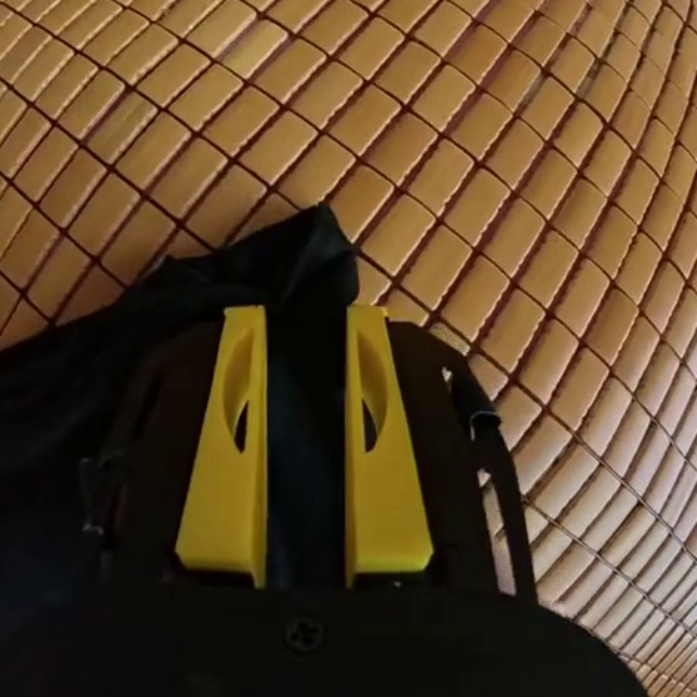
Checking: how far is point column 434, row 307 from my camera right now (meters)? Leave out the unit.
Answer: 0.178
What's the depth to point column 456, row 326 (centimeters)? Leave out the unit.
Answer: 17.9
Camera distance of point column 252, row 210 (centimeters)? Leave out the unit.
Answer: 16.5
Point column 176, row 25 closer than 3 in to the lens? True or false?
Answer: false
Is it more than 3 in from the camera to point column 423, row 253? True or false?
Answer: true
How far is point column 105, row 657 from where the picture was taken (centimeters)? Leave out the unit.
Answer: 4.0
